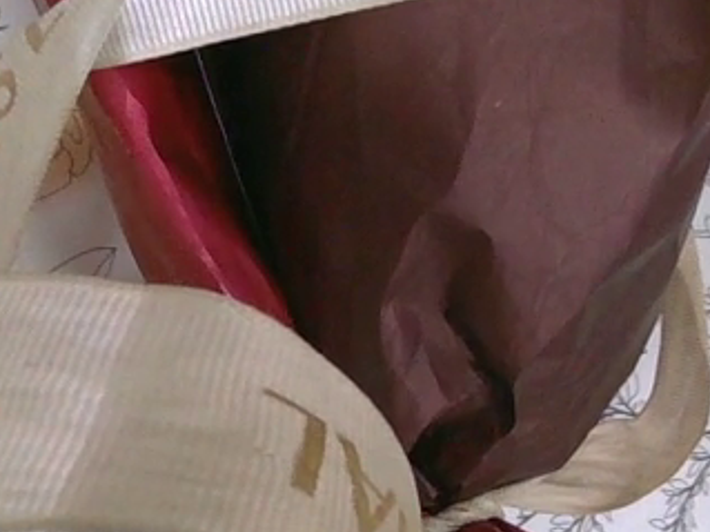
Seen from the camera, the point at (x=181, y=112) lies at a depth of 12.5cm.
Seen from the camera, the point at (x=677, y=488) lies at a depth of 21.1cm.
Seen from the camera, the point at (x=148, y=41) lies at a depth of 10.6cm.
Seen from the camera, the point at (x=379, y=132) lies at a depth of 11.4cm.
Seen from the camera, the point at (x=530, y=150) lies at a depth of 11.3cm.
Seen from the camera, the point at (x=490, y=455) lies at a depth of 13.8cm.
